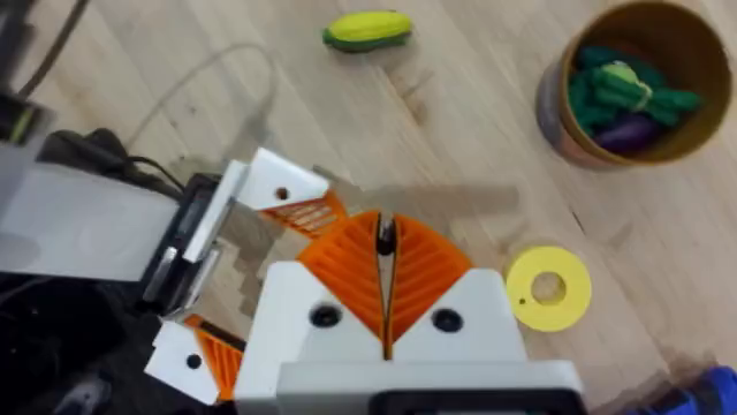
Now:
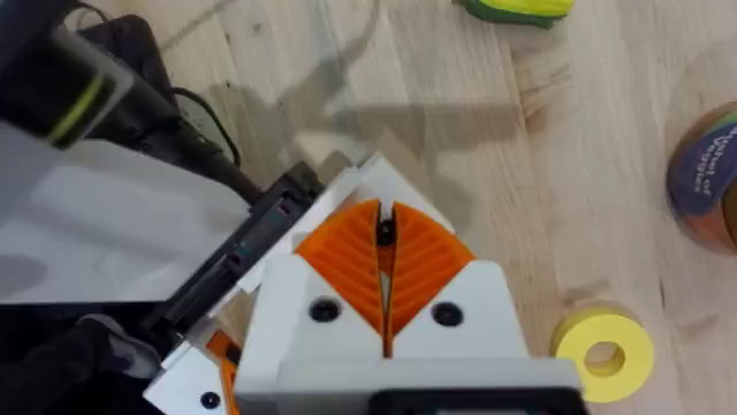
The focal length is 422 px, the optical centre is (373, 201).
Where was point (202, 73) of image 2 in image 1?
[161, 155]
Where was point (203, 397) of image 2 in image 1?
[188, 359]
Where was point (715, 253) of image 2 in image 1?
[605, 171]
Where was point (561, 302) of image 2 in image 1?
[497, 252]
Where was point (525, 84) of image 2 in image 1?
[402, 89]
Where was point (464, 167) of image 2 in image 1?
[378, 165]
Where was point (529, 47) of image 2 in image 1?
[394, 61]
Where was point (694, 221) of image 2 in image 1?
[570, 151]
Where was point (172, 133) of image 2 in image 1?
[120, 172]
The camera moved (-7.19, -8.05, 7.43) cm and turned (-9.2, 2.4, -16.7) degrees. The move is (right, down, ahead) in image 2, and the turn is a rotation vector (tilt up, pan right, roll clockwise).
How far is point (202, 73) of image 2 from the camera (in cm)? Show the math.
In image 1: (161, 155)
Lens distortion: small
With the camera's turn undone = (161, 155) rotated by (9.2, -2.4, 16.7) degrees = (163, 17)
Shift in y = 17 - 73 = -56 px
Pixels from centre = 17 - 201 = -184 px
Depth = (focal length × move down - pixels from centre × move ahead) / shift = (422 × (-8.05) - (-184) × 7.43) / (-56) = (-3397.1 - (-1367.12)) / (-56) = -2029.98 / (-56) = 36.2 cm
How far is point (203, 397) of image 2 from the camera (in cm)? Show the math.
In image 1: (188, 359)
Lens distortion: small
With the camera's turn undone = (188, 359) rotated by (9.2, -2.4, 16.7) degrees = (146, 229)
Shift in y = 229 - 397 = -168 px
Pixels from centre = 229 - 201 = 28 px
Depth = (focal length × move down - pixels from centre × move ahead) / shift = (422 × (-8.05) - 28 × 7.43) / (-168) = (-3397.1 - 208.04) / (-168) = -3605.14 / (-168) = 21.5 cm
